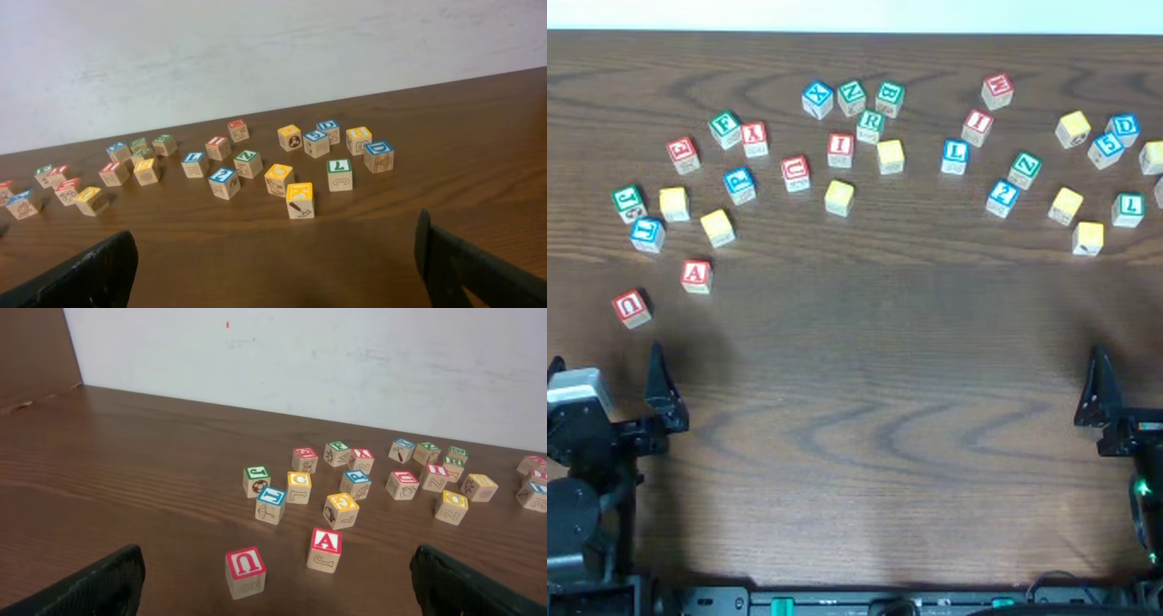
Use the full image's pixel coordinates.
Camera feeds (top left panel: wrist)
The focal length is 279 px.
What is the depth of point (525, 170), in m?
0.332
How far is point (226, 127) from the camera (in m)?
0.586
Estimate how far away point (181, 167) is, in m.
0.485
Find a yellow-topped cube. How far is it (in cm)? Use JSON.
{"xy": [300, 200], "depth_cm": 31.7}
